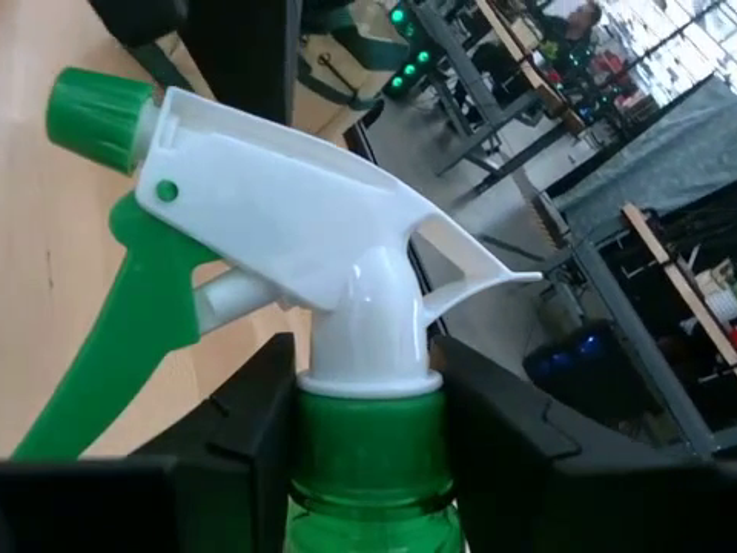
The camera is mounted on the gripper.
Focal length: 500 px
The image puts the spot at (567, 117) at a depth of 3.855 metres.
The spot at (469, 515) has a depth from the camera of 0.085 metres.
Measured in 3D, the distance from the spot at (103, 85) to the spot at (548, 26) is 4.316 metres.
From where the picture was taken, the spot at (633, 407) is about 2.524 metres away.
In the comparison between the spot at (548, 26) and the spot at (317, 473), the closer to the camera is the spot at (317, 473).
The distance of the spot at (317, 473) from the spot at (143, 331) is about 0.042 metres.
